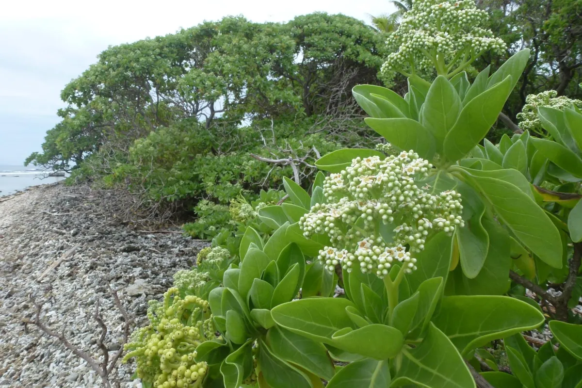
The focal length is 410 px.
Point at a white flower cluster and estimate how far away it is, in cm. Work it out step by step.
Pixel: (379, 213)
Endpoints: (303, 234), (460, 195)
Apparent size = sqrt((460 - 303)^2 + (234 - 195)^2) = 162 px
Actual size: about 14.7 cm
Distance from the camera = focal length * actual size / apparent size = 410 * 14.7 / 162 = 37.2 cm
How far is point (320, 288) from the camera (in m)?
0.497
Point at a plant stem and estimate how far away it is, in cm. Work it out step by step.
Pixel: (393, 291)
Endpoints: (388, 324), (402, 263)
Apparent size = sqrt((402 - 388)^2 + (324 - 263)^2) = 63 px
Actual size: about 5.7 cm
Distance from the camera = focal length * actual size / apparent size = 410 * 5.7 / 63 = 37.1 cm
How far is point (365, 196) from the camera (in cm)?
38.1
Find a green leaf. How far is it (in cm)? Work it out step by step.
Pixel: (483, 318)
Endpoints: (433, 322), (543, 315)
Apparent size = sqrt((543 - 433)^2 + (322 - 315)^2) = 110 px
Actual size: about 9.1 cm
Distance from the camera = focal length * actual size / apparent size = 410 * 9.1 / 110 = 33.9 cm
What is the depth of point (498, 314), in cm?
33.8
